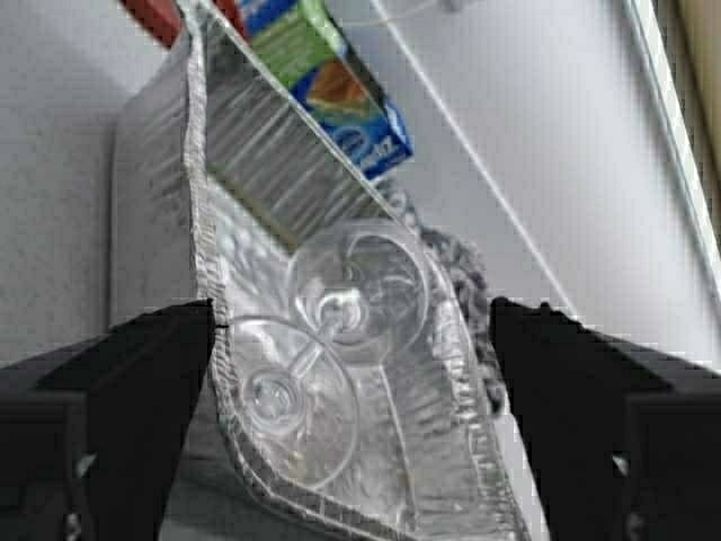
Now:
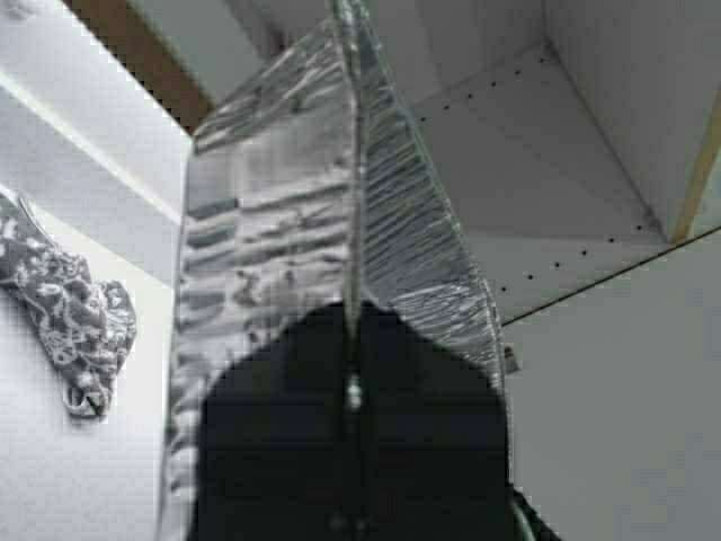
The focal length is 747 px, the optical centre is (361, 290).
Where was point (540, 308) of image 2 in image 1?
out of view
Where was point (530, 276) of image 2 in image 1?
out of view
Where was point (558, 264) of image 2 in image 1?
out of view
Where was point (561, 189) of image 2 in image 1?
out of view
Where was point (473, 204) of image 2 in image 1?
out of view
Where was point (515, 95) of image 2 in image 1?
out of view
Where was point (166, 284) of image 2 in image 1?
hidden
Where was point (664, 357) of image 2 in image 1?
out of view
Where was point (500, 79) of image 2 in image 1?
out of view
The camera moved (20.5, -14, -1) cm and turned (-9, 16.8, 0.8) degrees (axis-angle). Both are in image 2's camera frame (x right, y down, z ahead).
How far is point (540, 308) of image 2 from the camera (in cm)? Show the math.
Match in image 1: out of view, so can't triangulate
Depth ≈ 81.3 cm
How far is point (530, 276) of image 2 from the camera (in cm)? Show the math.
Match in image 1: out of view, so can't triangulate
Depth ≈ 82.4 cm
